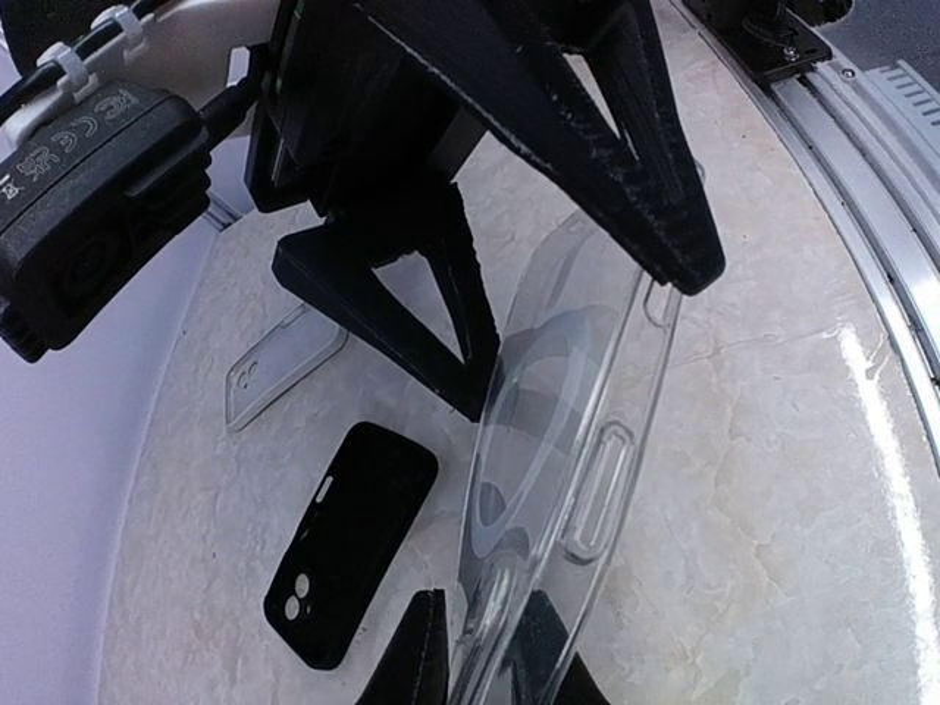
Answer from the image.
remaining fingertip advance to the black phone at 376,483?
17.7 centimetres forward.

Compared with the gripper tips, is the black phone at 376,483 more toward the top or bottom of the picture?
Top.

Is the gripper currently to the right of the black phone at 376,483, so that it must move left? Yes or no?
Yes.

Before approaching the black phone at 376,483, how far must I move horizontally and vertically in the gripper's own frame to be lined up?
5.8 centimetres left and 11.8 centimetres down.

